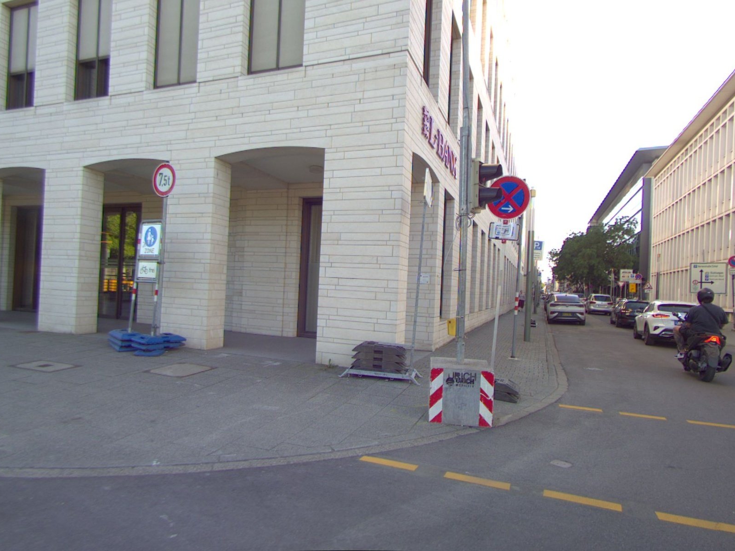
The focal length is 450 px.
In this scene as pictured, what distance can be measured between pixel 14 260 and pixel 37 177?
4.57 meters

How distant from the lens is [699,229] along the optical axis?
3822 cm

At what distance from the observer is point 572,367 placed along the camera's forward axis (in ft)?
30.7

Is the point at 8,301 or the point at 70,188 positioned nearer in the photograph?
the point at 70,188

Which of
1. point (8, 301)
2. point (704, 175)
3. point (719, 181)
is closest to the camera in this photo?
point (8, 301)

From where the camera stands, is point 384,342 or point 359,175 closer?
point 384,342

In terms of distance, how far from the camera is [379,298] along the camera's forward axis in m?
7.45

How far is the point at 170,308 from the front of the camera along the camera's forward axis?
8.94m

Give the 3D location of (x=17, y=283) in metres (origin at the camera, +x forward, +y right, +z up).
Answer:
(15.09, -11.99, -0.26)

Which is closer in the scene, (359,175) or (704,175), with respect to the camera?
(359,175)

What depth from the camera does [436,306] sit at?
34.4ft

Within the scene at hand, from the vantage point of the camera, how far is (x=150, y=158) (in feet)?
30.9

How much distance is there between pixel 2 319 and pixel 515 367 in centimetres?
1285

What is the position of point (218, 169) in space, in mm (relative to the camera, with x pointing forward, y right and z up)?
(8946, -2970, 2029)

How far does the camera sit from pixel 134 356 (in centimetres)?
775

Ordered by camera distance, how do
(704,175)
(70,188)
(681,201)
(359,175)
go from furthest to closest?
(681,201) > (704,175) > (70,188) > (359,175)

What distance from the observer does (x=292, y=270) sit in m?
11.3

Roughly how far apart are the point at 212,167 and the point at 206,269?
193 centimetres

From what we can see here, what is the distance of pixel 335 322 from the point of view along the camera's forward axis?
774 centimetres

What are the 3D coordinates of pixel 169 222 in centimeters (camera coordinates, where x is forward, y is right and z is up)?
(899, -399, 104)

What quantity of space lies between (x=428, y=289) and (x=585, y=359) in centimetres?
405

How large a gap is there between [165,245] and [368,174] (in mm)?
4422

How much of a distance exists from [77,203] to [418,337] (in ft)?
26.7
